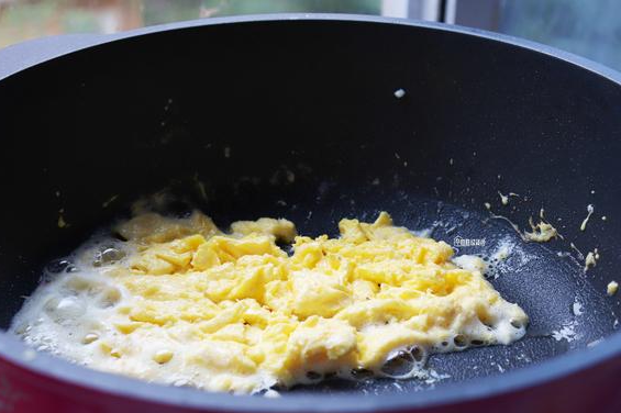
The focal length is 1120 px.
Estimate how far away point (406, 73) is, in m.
0.426
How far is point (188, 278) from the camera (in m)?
0.394
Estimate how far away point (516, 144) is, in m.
0.417
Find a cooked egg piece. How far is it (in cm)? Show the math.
Location: (262, 304)
Edge pixels: (15, 317), (512, 304)
Size in the image = sqrt((512 - 15)**2 + (317 - 304)**2) = 497 px
Real size ~ 17.0 cm
Distance from the camera = focal length * real size / size in the image = 1120 * 17.0 / 497 = 38.3 cm
